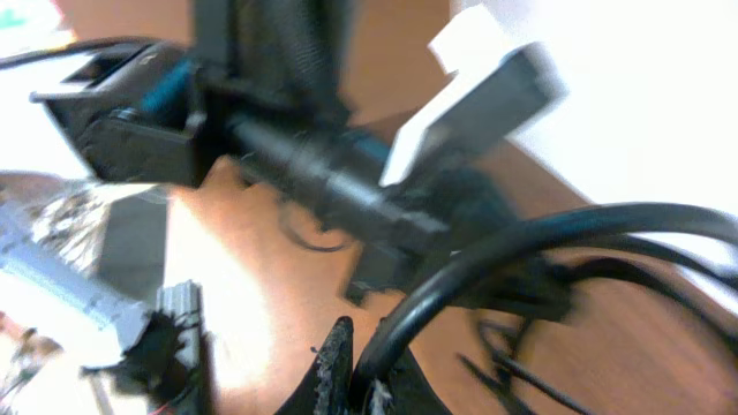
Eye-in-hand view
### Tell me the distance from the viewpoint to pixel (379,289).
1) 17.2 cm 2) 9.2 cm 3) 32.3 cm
1

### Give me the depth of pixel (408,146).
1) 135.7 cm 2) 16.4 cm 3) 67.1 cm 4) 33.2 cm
2

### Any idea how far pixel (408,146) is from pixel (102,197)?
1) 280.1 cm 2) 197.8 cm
1

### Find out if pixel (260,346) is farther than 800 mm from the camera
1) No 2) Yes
1

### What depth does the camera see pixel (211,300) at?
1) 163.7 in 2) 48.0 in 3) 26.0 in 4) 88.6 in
3

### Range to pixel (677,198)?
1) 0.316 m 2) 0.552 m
2

